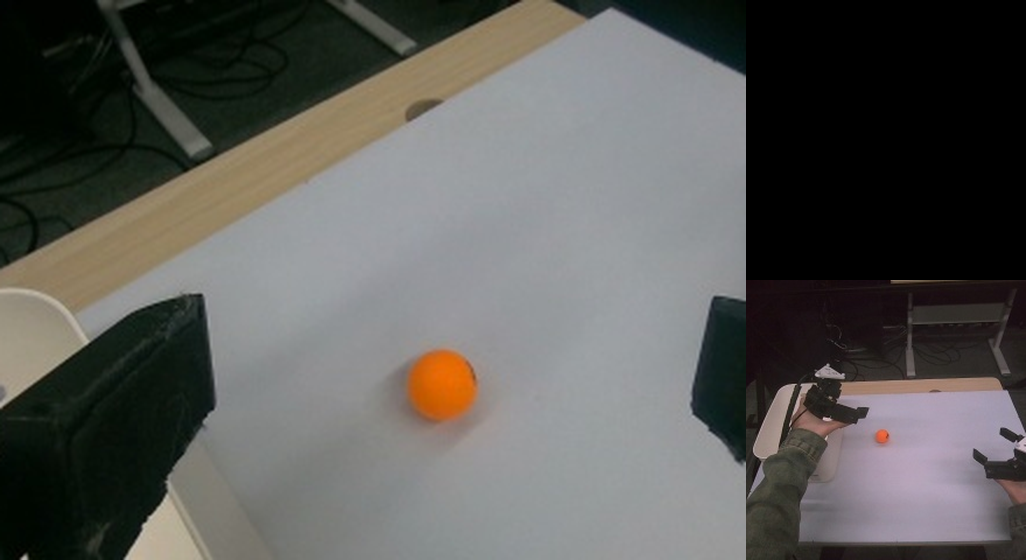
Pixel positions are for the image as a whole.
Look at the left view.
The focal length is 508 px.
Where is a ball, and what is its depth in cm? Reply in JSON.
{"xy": [441, 383], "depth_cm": 28.4}
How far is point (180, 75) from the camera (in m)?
1.66
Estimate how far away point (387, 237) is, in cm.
38.8
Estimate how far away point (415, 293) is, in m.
0.36
